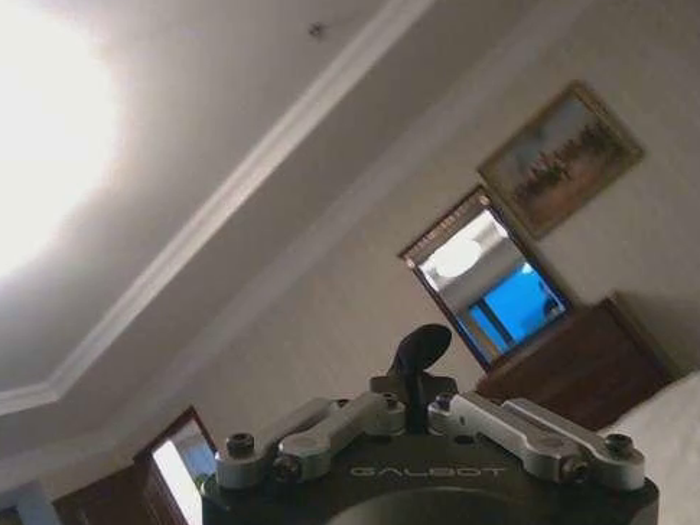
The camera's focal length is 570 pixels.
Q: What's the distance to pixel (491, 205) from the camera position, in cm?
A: about 353.5 cm
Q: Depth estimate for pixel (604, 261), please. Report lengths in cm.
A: about 323.6 cm
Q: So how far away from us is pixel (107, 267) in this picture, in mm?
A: about 3218 mm
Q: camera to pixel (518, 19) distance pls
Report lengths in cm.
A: about 335.9 cm
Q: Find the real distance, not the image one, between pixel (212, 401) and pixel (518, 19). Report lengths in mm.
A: about 3657 mm
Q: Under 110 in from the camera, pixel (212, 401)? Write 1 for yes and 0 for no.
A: 0
